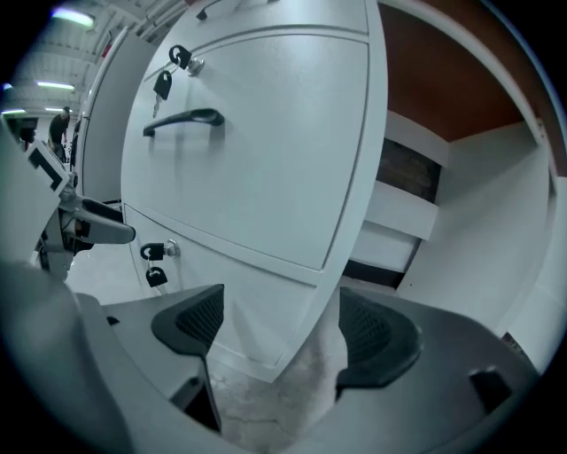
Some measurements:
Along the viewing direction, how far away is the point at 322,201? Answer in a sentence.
I'd say 7.6 cm.

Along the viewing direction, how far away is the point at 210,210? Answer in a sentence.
I'd say 9.6 cm.

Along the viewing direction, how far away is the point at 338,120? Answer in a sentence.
I'd say 6.3 cm.

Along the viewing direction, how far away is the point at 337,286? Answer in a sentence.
I'd say 49.1 cm.

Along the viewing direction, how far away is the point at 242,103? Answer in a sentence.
I'd say 7.2 cm.

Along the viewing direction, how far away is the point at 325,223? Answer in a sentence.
I'd say 7.8 cm.

